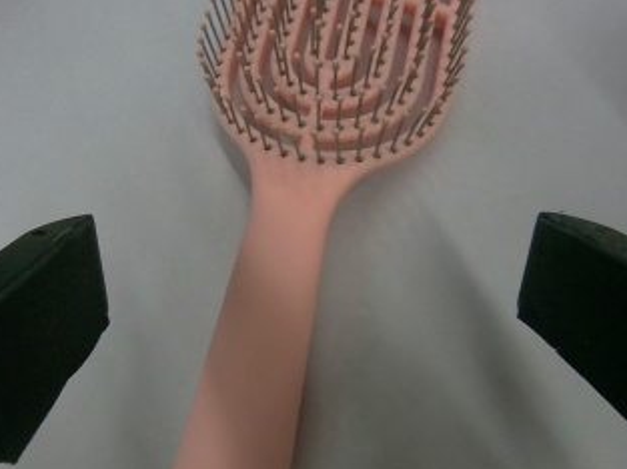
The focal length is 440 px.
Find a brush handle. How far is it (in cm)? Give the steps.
Location: (243, 423)
Edge pixels: (217, 329), (306, 352)
Size in the image = √((306 - 217)² + (352 - 329)²) = 92 px
Physical size ≈ 2.3 cm
Distance = focal length × physical size / size in the image = 440 × 2.3 / 92 = 11.0 cm
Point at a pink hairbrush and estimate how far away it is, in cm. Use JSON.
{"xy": [331, 71], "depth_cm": 12.4}
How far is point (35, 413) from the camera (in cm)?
6.7
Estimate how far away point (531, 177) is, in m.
0.127
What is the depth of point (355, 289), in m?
0.127
